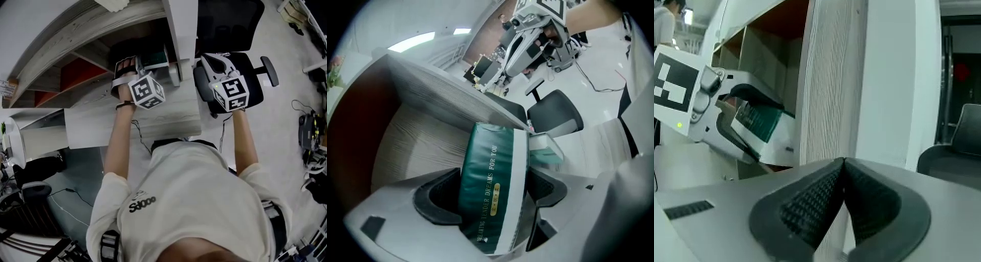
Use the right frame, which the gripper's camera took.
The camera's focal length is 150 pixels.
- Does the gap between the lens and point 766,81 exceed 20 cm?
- Yes.
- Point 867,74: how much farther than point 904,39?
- Approx. 5.9 cm.
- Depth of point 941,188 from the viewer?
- Approx. 6.2 cm.
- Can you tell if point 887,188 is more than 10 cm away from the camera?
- No.
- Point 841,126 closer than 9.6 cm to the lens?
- No.
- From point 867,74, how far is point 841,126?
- Approx. 10.8 cm.
